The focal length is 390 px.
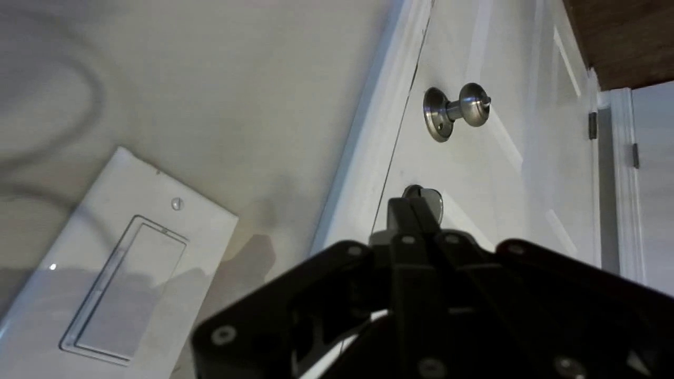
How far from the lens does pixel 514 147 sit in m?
0.722

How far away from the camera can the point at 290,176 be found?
0.287 metres

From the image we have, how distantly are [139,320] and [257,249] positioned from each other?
8.2cm

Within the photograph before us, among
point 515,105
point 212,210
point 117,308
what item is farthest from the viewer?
point 515,105

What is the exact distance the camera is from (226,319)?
0.091 m

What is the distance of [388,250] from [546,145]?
913mm

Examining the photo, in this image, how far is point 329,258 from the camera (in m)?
0.116

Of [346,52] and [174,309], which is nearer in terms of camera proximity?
[174,309]

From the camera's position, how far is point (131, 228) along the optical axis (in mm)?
198

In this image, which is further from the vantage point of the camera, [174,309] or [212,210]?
[212,210]

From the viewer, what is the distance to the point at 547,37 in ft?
3.500

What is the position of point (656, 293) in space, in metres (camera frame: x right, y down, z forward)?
(0.082, 0.027, 0.100)

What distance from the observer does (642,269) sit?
1.157 m

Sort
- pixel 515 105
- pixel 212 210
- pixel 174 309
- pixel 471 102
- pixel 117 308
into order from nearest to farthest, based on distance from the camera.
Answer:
pixel 117 308 < pixel 174 309 < pixel 212 210 < pixel 471 102 < pixel 515 105

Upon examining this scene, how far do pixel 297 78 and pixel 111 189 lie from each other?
0.535 ft

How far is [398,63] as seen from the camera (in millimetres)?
399

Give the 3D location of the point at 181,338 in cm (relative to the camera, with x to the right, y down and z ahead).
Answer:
(-8.6, 8.1, 21.1)

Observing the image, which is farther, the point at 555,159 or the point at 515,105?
the point at 555,159

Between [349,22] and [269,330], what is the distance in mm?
341

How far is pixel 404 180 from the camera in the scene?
16.36 inches

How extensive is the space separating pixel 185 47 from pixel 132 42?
3.1cm

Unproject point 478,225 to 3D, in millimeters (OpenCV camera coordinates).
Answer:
(200, 50, 554)

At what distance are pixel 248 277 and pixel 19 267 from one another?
4.59 inches
